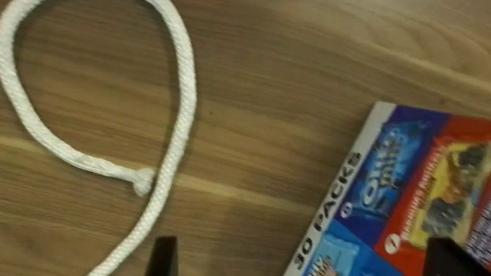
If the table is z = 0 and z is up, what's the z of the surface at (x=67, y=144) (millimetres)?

Its height is 0 millimeters.

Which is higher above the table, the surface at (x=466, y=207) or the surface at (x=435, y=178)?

It's the surface at (x=466, y=207).

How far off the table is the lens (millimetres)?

It's 430 millimeters up.

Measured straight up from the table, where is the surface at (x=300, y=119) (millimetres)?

Its height is 0 millimeters.

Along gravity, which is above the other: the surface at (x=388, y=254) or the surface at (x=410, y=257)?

The surface at (x=410, y=257) is higher.

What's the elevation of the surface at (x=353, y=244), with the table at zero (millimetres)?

It's 94 millimeters up.

